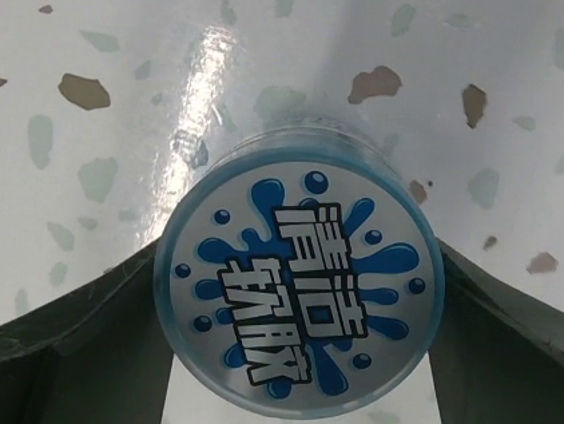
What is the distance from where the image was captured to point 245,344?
4.70 inches

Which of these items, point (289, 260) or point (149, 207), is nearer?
point (289, 260)

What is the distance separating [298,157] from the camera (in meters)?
0.11

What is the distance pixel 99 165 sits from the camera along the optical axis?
0.21 m

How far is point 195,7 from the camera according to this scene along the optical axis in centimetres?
18.6

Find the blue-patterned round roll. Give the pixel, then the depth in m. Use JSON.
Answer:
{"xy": [298, 292], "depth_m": 0.115}

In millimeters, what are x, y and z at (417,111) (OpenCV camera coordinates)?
(49, -36, 186)

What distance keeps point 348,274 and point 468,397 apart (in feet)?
0.11

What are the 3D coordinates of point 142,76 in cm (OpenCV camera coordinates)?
(-5.2, -5.0, 19.5)

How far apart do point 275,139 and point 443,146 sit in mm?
90

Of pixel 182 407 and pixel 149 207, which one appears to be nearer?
pixel 149 207

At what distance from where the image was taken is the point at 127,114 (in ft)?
0.66

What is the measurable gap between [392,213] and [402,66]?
9.2 cm

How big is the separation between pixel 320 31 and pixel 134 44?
0.225ft

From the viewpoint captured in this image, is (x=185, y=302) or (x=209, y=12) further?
(x=209, y=12)

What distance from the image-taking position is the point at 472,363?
9.9 cm

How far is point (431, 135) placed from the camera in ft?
0.62

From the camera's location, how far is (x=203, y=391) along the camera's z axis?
0.23 metres
